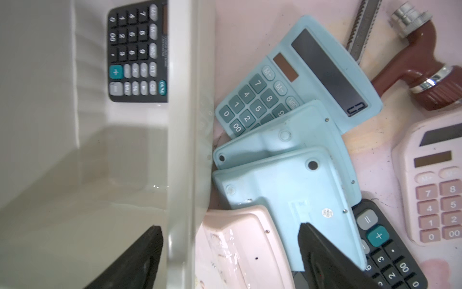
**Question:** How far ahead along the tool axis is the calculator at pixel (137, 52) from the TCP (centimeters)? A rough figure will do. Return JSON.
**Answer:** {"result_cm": 17}

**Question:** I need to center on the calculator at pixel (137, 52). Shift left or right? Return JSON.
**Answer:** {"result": "left"}

